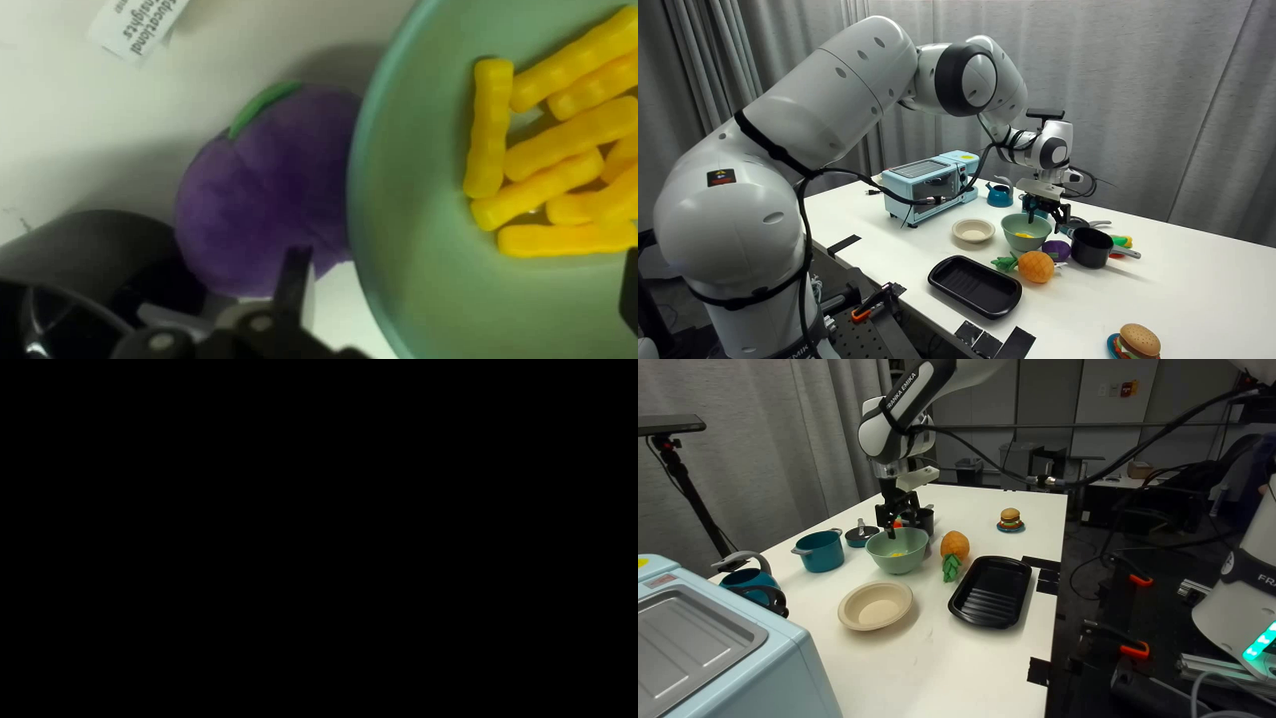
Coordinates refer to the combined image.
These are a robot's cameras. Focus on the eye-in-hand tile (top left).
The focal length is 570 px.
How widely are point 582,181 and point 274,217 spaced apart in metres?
0.119

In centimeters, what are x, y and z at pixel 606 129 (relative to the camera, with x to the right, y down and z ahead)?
(10.6, -1.8, 20.5)

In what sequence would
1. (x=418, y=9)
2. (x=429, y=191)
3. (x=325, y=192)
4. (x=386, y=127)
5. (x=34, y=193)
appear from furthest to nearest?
(x=34, y=193) > (x=429, y=191) > (x=325, y=192) > (x=386, y=127) > (x=418, y=9)

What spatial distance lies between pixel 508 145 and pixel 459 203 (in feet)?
0.098

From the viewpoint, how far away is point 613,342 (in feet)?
0.712

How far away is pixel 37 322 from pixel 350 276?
14.5 centimetres

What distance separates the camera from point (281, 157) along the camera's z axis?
0.188 m

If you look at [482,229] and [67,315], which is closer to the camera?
[482,229]

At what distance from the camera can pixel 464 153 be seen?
0.223m

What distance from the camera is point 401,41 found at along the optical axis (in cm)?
14.1

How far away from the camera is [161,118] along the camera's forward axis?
241mm

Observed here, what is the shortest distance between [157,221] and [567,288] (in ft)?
0.573

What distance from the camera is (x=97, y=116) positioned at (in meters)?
0.242

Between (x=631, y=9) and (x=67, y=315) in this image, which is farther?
(x=67, y=315)

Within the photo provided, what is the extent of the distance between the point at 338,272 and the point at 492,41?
4.66 inches

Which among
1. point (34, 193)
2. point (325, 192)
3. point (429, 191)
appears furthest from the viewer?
point (34, 193)

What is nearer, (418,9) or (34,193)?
(418,9)

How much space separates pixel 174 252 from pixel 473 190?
12.1 cm

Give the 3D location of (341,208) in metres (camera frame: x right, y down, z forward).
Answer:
(0.008, 0.010, 0.192)

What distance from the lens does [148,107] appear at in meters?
0.240

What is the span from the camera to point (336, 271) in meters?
0.256

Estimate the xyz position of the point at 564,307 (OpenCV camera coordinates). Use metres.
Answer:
(0.100, 0.052, 0.226)

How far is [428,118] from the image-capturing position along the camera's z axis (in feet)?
0.666
